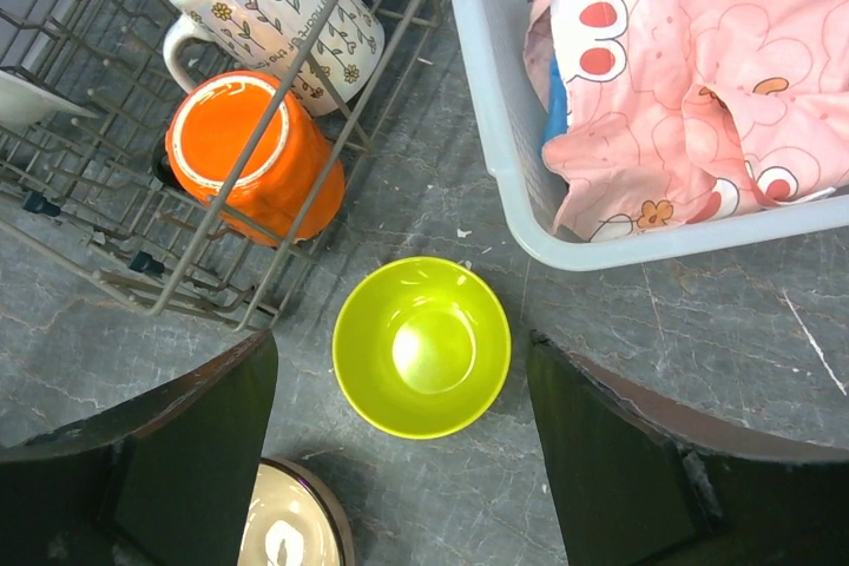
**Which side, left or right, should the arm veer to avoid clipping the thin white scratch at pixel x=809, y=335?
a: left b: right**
a

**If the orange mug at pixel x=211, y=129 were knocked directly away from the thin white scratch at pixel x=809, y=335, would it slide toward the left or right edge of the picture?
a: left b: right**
a

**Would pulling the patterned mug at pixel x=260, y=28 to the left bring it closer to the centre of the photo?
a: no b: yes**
a

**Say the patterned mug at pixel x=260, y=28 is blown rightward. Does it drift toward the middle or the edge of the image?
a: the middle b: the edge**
a

